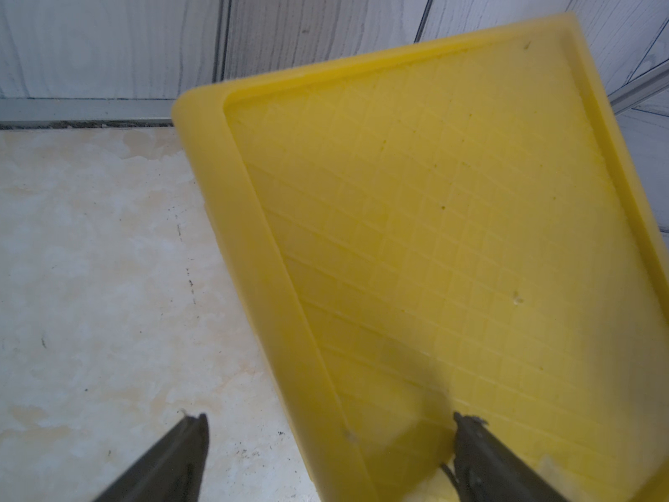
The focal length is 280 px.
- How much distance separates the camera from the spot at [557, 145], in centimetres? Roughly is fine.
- 14 centimetres, roughly.
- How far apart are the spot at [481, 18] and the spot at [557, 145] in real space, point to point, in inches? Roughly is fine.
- I get 10 inches.
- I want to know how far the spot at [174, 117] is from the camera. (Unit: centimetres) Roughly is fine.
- Estimated at 8 centimetres.
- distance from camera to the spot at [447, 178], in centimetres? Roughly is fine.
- That's 11 centimetres.
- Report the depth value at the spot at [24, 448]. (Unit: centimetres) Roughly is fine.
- About 21 centimetres.
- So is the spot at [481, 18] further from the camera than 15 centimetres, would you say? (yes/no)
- Yes
